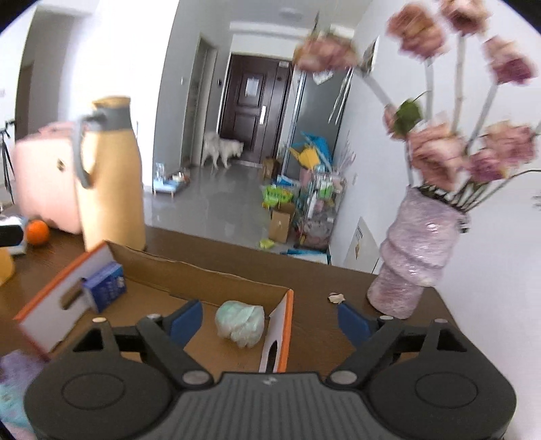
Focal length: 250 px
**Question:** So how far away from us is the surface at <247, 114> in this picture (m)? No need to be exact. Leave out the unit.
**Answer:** 4.2

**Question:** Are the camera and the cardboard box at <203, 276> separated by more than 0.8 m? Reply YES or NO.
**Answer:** NO

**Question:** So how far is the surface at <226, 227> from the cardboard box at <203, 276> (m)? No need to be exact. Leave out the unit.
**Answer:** 2.0

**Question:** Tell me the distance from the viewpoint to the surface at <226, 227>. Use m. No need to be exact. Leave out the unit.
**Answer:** 2.3

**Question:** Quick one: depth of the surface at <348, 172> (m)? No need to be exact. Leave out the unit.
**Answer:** 1.9

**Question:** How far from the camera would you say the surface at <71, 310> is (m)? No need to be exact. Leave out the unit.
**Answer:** 0.3

